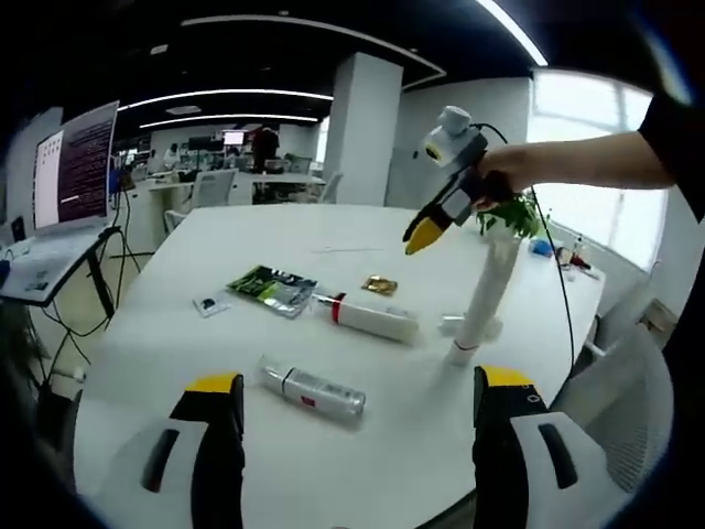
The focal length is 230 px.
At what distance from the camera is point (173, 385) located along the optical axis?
18.3 centimetres

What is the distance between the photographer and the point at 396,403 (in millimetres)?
229

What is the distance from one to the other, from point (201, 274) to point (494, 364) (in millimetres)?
567

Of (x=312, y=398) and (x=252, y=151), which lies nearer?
(x=312, y=398)

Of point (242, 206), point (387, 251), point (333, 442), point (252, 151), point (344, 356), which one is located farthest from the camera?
point (252, 151)

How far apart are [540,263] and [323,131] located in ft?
20.041

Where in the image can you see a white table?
(297, 463)

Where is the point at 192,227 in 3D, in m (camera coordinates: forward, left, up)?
(0.662, 0.577, 0.128)

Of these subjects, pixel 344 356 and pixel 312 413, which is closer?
pixel 312 413

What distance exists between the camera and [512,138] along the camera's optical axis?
1968 millimetres

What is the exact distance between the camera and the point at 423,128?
321.6 cm

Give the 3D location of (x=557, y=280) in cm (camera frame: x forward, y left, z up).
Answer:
(67.4, -79.8, -6.5)

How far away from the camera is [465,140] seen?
0.238 metres

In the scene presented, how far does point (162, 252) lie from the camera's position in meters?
0.465

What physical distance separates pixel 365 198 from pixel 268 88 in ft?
12.058

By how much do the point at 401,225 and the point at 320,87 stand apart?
5.043 metres

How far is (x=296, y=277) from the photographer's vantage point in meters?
0.454

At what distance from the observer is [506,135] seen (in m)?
2.037
